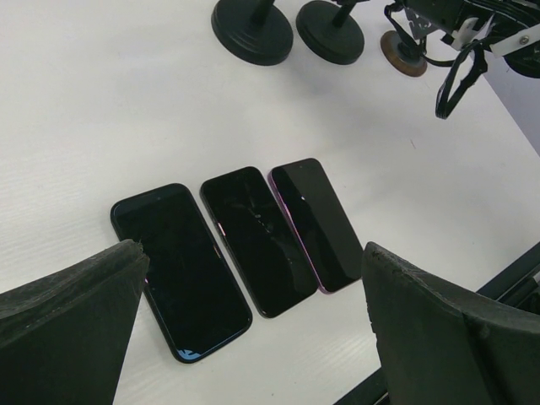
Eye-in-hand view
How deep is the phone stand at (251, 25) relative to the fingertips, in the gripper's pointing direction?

39.6 cm

